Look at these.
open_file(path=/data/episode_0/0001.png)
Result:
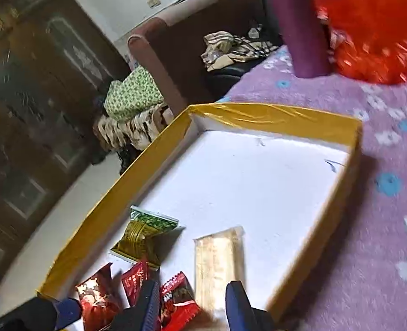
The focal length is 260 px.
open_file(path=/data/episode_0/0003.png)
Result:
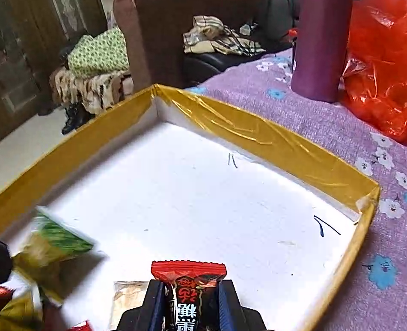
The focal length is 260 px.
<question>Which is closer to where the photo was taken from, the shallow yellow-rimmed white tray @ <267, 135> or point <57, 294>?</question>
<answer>Point <57, 294> sits closer.</answer>
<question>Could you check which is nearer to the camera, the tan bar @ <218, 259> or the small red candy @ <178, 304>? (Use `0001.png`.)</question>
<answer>The small red candy is the nearer one.</answer>
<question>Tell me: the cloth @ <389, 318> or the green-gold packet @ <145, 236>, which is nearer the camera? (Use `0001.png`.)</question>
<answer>Looks like the cloth.</answer>
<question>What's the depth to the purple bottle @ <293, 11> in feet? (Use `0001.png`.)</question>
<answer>1.0 feet.</answer>
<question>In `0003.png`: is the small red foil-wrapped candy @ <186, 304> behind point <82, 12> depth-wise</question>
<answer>No.</answer>
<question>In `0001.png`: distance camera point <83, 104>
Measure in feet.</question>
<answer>9.4 feet, roughly.</answer>
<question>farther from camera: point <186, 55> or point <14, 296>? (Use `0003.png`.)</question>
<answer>Point <186, 55> is the more distant one.</answer>
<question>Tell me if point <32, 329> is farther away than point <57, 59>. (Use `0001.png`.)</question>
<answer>No.</answer>
